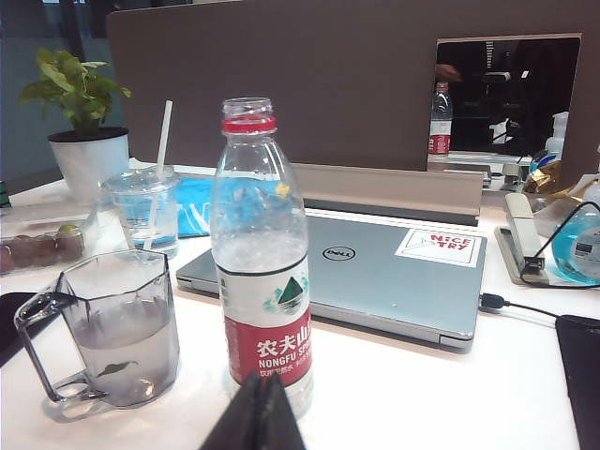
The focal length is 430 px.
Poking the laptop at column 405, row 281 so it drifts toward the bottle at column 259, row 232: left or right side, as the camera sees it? right
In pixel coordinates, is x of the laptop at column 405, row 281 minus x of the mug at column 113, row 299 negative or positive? positive
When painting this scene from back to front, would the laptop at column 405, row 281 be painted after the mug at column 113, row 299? no
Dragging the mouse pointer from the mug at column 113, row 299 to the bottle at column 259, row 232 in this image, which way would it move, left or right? right
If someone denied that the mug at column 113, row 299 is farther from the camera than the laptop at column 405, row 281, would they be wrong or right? right
